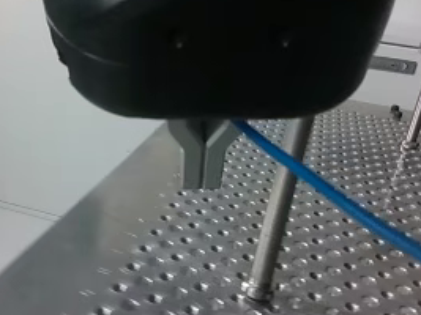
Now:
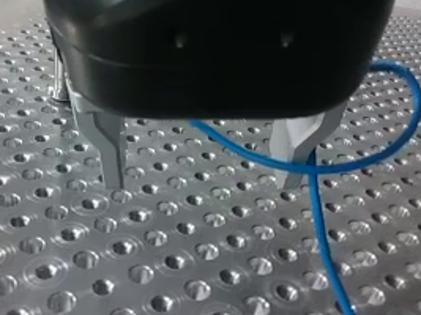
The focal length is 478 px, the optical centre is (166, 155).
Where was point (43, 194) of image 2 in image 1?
out of view
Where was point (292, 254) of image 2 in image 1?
out of view
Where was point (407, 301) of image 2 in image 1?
out of view
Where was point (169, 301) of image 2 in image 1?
out of view
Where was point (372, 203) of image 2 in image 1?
out of view
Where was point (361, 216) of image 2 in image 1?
out of view
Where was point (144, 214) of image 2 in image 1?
out of view
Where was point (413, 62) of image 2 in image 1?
out of view
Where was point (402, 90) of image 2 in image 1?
out of view
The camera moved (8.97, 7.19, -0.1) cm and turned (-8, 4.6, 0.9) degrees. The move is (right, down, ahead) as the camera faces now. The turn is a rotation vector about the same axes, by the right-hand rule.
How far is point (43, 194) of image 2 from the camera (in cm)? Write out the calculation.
Match in image 1: out of view, so can't triangulate
Depth by eye: about 19.6 cm
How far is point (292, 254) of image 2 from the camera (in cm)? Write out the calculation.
Match in image 1: out of view, so can't triangulate
Depth by eye: about 18.6 cm
